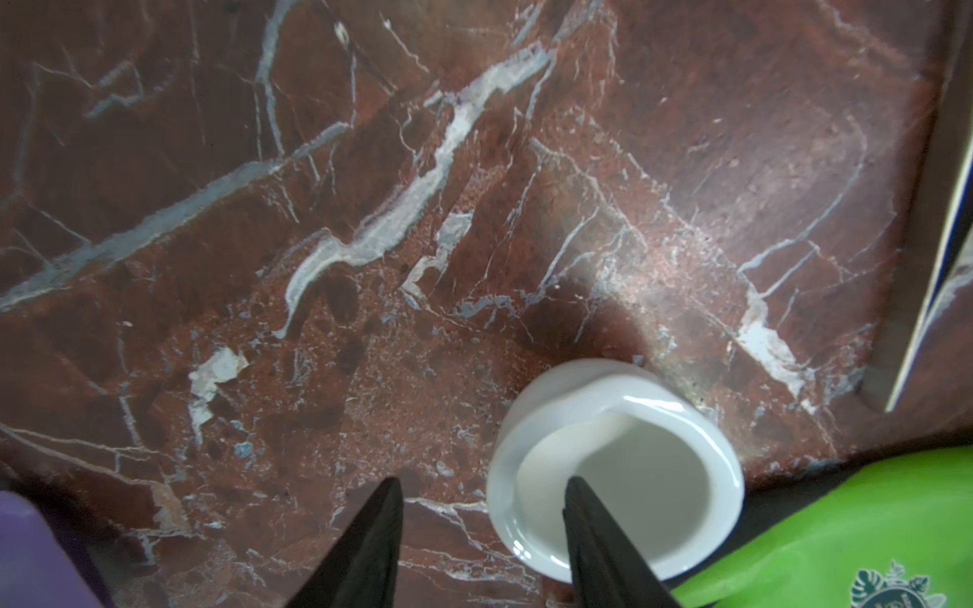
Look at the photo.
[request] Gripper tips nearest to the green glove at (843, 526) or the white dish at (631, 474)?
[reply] The white dish
